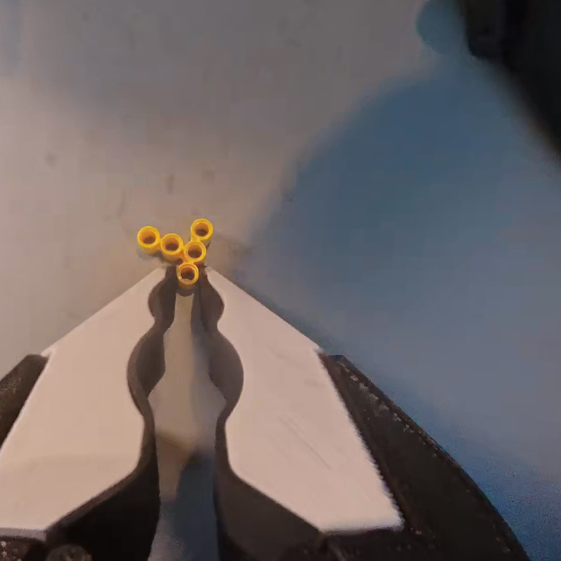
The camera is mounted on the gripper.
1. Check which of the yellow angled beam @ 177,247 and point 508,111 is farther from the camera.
Point 508,111
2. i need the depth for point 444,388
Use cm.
16.6cm
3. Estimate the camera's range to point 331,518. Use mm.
65mm
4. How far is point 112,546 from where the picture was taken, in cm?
6.4cm
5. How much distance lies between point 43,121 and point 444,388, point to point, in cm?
17.1cm
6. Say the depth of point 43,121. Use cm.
15.2cm
